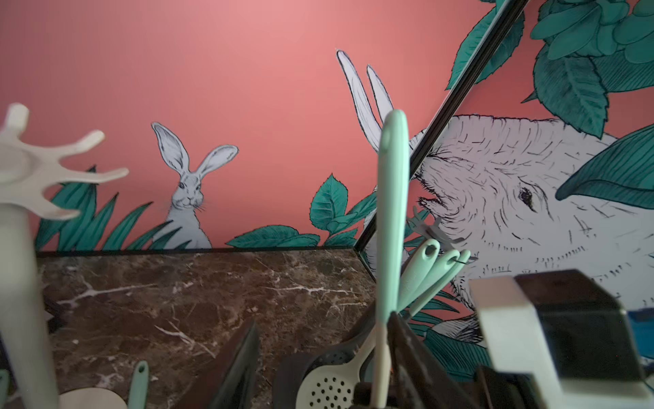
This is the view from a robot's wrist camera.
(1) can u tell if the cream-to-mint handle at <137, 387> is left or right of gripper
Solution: left
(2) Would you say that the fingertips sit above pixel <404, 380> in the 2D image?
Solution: yes
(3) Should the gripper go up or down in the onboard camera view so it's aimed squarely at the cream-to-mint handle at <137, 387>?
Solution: down
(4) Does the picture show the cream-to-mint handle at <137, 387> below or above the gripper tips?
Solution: below
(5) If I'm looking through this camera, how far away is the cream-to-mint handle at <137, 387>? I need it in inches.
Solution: 13.8
